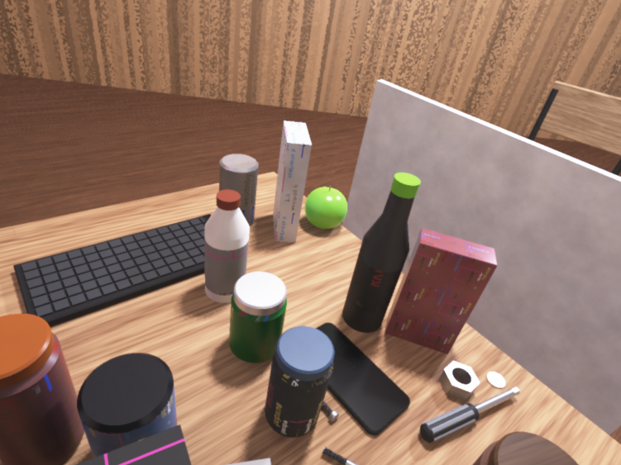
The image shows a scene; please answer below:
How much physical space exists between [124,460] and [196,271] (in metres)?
0.405

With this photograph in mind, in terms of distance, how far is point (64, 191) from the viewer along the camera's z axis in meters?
1.980

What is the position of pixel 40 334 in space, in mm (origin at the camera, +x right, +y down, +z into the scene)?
(-216, 81, 310)

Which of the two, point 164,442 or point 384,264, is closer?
point 164,442

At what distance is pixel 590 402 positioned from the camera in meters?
0.785

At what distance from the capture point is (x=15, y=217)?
5.760 ft

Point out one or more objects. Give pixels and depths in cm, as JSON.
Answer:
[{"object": "bottle", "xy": [225, 247], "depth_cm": 50.3}, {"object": "bolt", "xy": [349, 463], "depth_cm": 39.9}, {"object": "nut", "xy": [461, 375], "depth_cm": 51.2}, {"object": "jar", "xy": [24, 394], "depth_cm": 29.4}]

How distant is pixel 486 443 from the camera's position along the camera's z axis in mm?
451

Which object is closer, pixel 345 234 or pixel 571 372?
pixel 345 234

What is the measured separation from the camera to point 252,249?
67.0 centimetres

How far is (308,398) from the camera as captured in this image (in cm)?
37.5

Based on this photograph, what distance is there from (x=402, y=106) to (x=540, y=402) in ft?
2.251

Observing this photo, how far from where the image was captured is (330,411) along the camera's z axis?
0.443 metres

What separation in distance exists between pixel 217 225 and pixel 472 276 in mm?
320

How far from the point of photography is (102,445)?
0.308 meters

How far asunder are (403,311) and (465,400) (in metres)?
0.129

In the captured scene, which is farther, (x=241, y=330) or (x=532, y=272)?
(x=532, y=272)

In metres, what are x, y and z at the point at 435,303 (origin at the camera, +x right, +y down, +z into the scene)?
(0.161, 0.092, 0.508)
